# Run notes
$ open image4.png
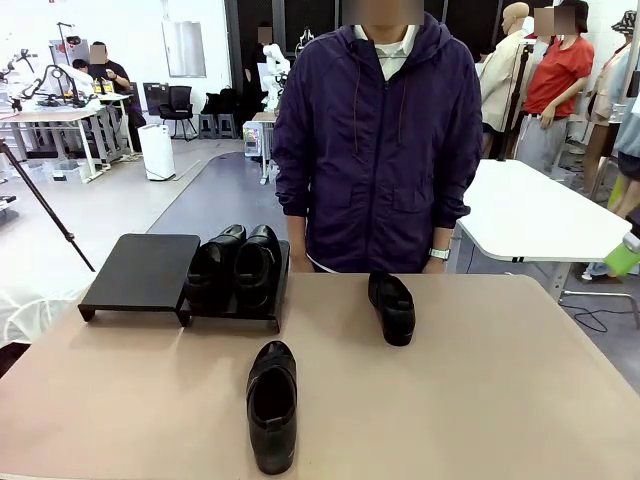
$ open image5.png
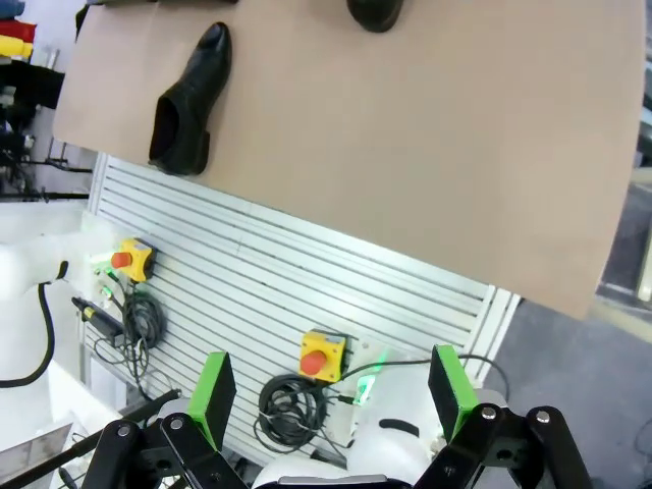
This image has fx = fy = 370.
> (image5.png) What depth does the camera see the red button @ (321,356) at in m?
Depth: 0.620 m.
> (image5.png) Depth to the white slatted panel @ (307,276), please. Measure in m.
That's 0.696 m.
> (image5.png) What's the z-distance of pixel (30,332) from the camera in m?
Depth: 1.026 m.
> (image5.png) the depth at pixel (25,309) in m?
Depth: 1.001 m.
